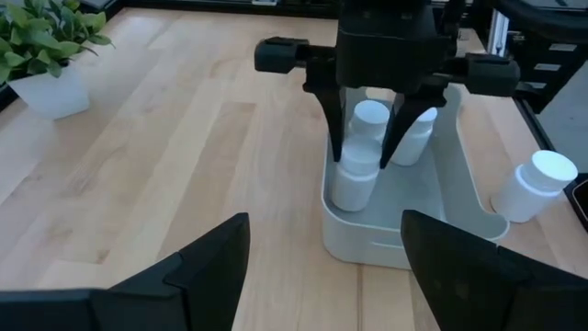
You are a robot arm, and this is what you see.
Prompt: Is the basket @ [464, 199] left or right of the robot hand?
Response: right

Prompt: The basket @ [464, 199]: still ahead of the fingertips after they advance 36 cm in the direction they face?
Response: no

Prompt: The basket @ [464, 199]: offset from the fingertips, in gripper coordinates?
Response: 14.5 cm to the right, 6.5 cm down, 15.2 cm forward

